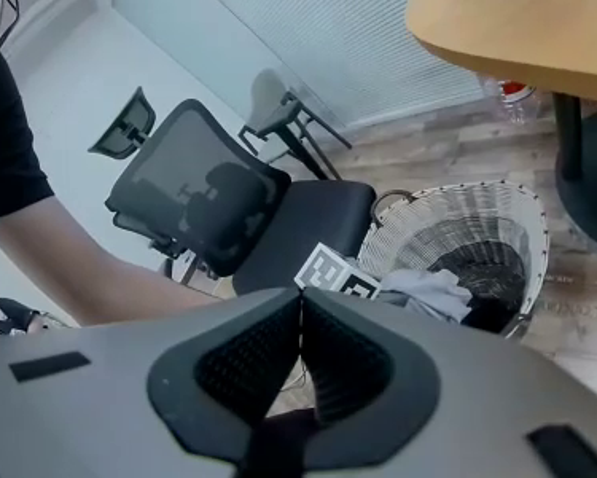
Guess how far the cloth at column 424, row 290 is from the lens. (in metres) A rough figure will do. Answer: I'd say 0.37 metres.
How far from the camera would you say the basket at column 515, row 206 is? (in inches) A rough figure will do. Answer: The depth is 16 inches.
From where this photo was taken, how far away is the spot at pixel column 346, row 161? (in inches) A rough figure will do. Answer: Its depth is about 61 inches.
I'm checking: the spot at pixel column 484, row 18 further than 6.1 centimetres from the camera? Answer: yes
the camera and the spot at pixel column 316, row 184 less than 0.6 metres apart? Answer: no
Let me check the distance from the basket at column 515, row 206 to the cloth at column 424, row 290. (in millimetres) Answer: About 306 millimetres.
